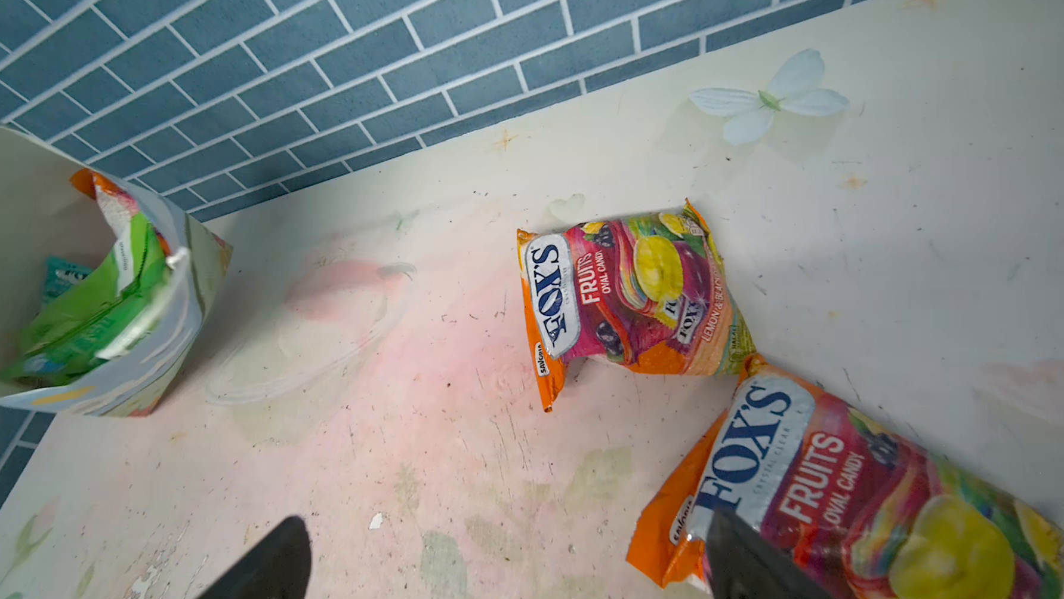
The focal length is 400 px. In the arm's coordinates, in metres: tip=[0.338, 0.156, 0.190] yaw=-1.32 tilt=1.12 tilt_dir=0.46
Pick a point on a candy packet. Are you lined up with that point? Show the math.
Candy packet: at (628, 298)
Going straight down, the gripper lands at: (620, 573)
Offset right in the picture ≈ 0.038 m
Offset up in the picture ≈ 0.134 m
Picture right, in the arm's axes = (cos(yaw), sin(yaw)) = (cos(-1.32), sin(-1.32)) = (0.248, -0.969)
Picture up, in the arm's axes = (-sin(yaw), cos(yaw)) = (0.969, 0.248)
Move = offset right · picture right + offset up · picture up = 0.038 · (0.248, -0.969) + 0.134 · (0.969, 0.248) = (0.139, -0.004) m
Target = tip + move = (0.338, 0.156) + (0.139, -0.004) = (0.477, 0.152) m
Length of the move = √(0.139² + (-0.004)²) = 0.139 m
Lined up (within 0.02 m)? 0.139 ≥ 0.02, so no
